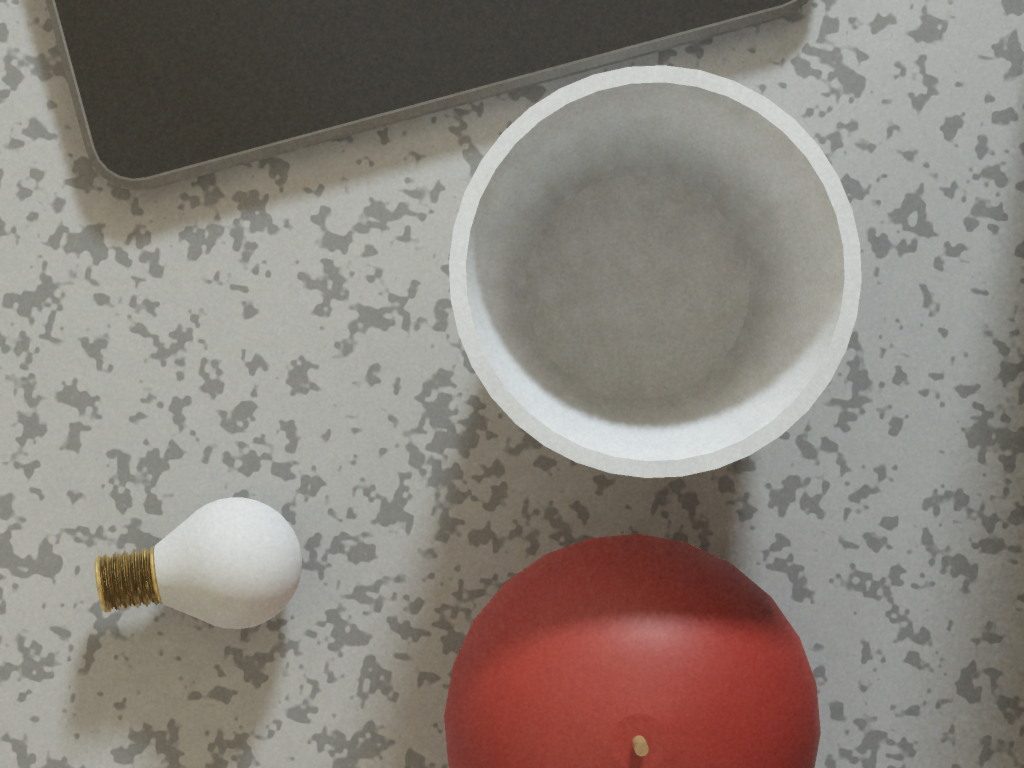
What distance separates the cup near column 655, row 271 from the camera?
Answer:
58.2 cm
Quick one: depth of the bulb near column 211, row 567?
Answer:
56.0 cm
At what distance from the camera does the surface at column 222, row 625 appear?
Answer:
56.8 cm
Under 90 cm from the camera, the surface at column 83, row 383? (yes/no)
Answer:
yes
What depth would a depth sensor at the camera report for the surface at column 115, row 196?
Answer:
58.6 cm
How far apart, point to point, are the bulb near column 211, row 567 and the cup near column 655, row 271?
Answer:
10.7 cm
